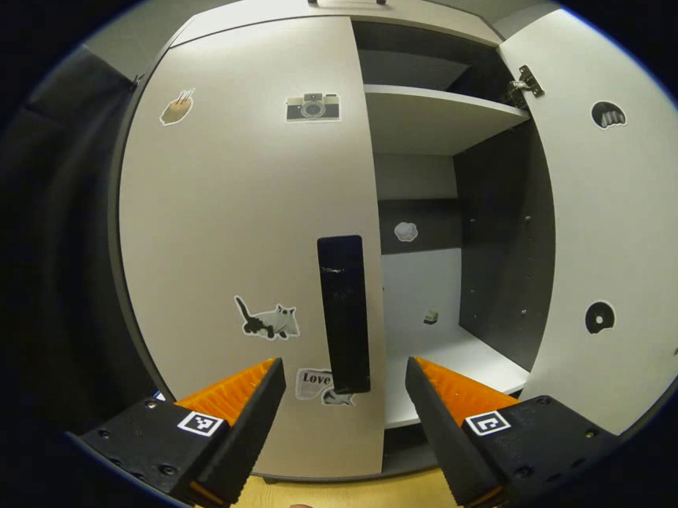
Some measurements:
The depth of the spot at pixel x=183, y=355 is 203 millimeters.
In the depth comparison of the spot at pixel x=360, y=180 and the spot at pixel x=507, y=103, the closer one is the spot at pixel x=360, y=180.
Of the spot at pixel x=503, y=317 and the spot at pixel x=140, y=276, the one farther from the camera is the spot at pixel x=503, y=317.
